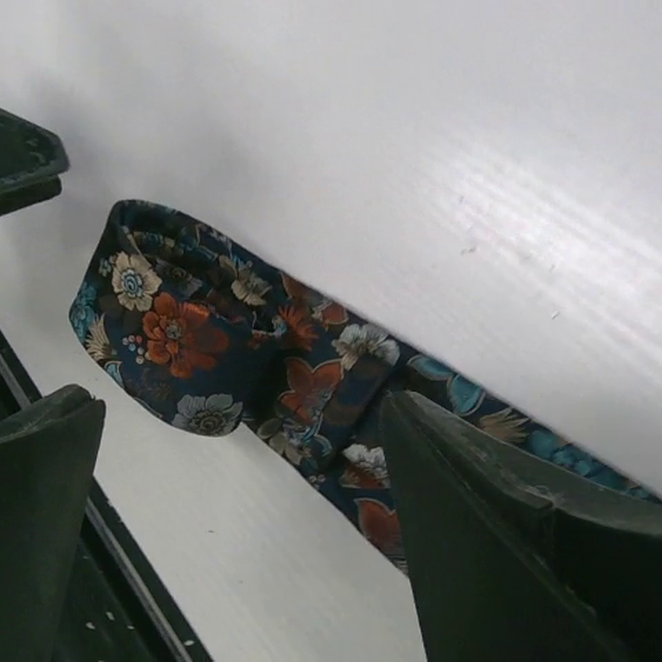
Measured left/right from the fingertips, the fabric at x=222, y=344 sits 0.3 in left.
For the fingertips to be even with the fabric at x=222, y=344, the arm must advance 1.8 in.
